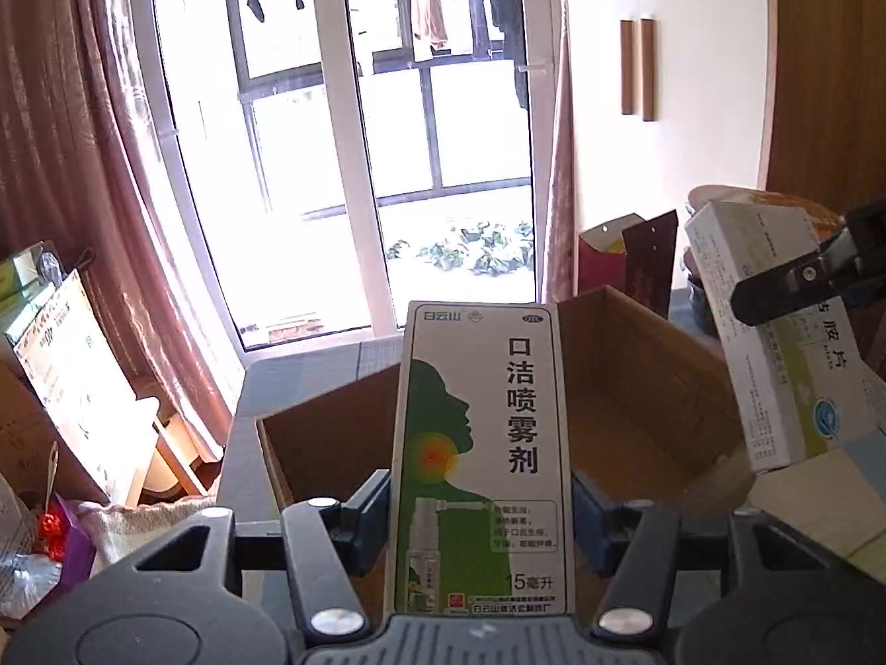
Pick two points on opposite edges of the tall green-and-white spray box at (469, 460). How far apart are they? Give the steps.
Real size ≈ 5.1 cm
Edges: (392, 459), (568, 462)
Size in pixels = √((568 - 392)² + (462 - 459)²) = 176 px
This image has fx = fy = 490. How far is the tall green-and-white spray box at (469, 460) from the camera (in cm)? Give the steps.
Depth = focal length · real size / size in pixels = 490 · 5.1 / 176 = 14.2 cm
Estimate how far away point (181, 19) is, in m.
1.168
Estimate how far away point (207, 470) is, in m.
1.445
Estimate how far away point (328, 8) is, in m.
1.138
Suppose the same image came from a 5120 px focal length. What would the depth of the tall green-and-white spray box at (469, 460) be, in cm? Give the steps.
Depth = focal length · real size / size in pixels = 5120 · 5.1 / 176 = 148.4 cm
